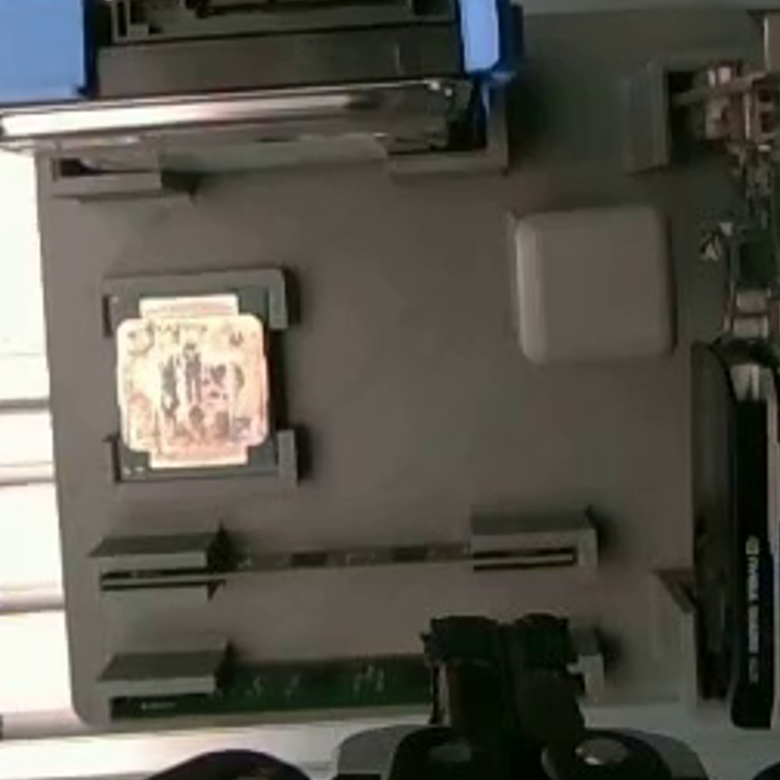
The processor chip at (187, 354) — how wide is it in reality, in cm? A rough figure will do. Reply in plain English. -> Around 4 cm across.
